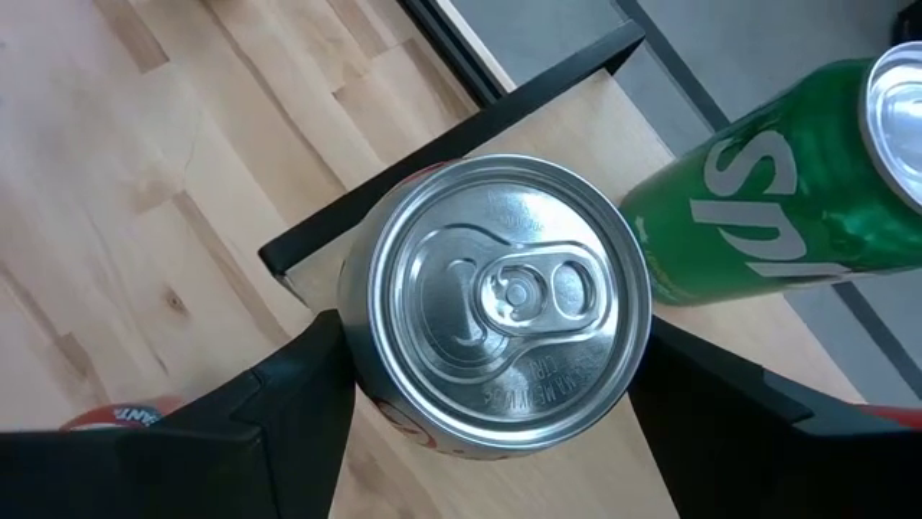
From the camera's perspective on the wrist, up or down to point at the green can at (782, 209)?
up
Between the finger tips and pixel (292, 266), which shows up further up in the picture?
pixel (292, 266)
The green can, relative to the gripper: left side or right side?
right
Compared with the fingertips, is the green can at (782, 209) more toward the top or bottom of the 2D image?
top
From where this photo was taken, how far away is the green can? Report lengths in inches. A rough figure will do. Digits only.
5
